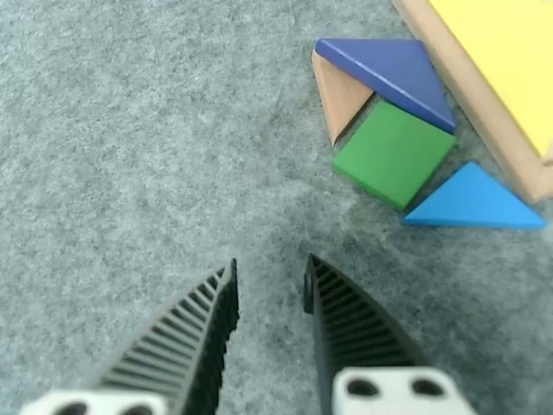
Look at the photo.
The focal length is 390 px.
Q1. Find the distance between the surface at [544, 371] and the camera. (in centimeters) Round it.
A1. 13

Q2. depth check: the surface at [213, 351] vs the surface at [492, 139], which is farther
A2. surface at [492, 139]

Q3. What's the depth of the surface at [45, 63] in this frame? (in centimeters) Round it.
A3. 21

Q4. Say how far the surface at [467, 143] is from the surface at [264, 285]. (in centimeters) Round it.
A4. 10

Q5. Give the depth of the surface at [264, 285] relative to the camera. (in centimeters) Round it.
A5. 16

